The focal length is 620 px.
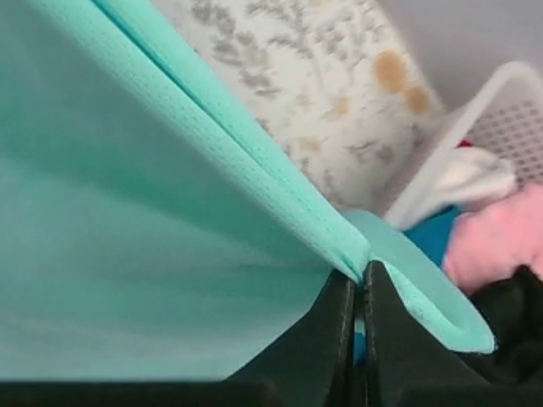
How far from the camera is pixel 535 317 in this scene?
0.46 meters

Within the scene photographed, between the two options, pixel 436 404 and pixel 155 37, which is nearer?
pixel 436 404

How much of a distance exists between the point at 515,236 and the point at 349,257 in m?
0.39

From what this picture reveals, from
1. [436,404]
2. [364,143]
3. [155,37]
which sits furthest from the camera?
[364,143]

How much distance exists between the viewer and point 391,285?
0.12m

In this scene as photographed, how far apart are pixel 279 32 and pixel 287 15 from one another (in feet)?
0.06

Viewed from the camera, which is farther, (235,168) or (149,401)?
(235,168)

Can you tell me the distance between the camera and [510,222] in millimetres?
484

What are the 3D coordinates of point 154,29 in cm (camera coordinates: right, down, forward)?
(-2.1, -3.1, 11.5)

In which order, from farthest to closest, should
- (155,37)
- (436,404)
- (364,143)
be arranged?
1. (364,143)
2. (155,37)
3. (436,404)

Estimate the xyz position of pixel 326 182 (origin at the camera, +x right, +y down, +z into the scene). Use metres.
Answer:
(0.049, -0.018, 0.543)

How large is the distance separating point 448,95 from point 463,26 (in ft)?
0.31

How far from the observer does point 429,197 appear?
47.9 centimetres

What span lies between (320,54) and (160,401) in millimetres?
527

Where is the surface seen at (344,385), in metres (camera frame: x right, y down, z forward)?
(0.009, 0.022, 0.076)

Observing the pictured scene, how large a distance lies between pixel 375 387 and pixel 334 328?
0.075 feet

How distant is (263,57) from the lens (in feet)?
1.69

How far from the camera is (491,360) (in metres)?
0.44

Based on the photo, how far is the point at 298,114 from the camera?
1.740 feet

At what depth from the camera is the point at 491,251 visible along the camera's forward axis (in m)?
0.46

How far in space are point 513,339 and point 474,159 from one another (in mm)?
159

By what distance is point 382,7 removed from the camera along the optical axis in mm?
581
